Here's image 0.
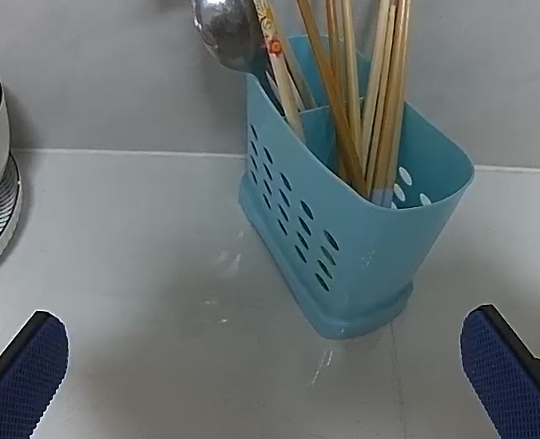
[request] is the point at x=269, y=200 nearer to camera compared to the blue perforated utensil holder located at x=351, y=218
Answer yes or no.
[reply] no
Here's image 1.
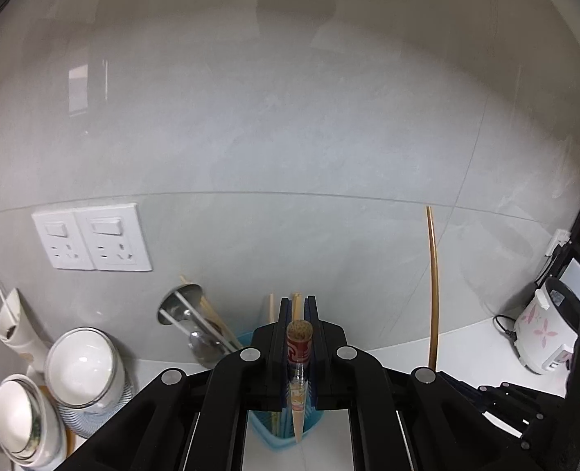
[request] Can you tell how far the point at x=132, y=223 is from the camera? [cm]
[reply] 23.4 centimeters
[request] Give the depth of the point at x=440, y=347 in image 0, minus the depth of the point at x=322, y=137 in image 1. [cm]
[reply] 10.7 centimeters
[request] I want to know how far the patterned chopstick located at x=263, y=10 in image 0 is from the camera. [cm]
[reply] 25.8 centimeters
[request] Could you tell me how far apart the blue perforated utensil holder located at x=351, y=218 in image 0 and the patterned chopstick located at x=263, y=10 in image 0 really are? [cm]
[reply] 12.4 centimeters
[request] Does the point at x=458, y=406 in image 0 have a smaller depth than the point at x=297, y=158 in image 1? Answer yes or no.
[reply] no
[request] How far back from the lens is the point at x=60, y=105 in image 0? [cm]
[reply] 39.9 centimeters
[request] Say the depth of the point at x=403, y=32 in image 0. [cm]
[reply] 28.3 centimeters
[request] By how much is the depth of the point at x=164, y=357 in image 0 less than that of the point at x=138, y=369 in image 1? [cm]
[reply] 6.4 centimeters
